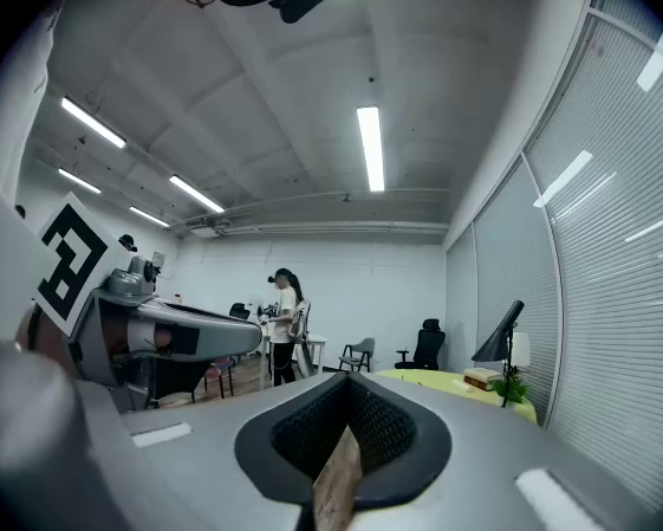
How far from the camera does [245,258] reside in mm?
4423

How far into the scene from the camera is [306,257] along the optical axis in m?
3.940

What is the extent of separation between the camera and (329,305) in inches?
136.47

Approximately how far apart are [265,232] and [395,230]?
2.847 m

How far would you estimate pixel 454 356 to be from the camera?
192.5 cm

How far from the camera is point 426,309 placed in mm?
2845

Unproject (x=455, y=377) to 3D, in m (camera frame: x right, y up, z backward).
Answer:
(0.921, -0.835, -0.996)

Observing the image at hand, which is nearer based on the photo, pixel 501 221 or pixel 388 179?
pixel 501 221

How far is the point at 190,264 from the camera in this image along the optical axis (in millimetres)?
5012

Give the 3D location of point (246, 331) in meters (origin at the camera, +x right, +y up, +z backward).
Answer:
(-0.075, -0.056, -0.142)

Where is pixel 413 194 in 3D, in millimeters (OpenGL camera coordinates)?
(1469, 1326, -2972)

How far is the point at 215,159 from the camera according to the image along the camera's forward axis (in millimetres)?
2956

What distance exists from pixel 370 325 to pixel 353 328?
31.8 centimetres

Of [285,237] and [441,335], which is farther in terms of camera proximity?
[285,237]

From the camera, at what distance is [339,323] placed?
3.300 metres

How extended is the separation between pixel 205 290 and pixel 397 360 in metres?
5.161

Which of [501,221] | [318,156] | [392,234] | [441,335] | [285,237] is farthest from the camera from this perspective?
[285,237]

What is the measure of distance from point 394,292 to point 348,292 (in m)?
0.888

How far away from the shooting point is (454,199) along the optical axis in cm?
242.9

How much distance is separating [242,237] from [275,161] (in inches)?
93.68

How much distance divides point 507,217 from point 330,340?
10.653 ft

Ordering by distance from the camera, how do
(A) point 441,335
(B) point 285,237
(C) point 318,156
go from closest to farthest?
(A) point 441,335, (C) point 318,156, (B) point 285,237

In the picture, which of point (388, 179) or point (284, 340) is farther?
point (388, 179)
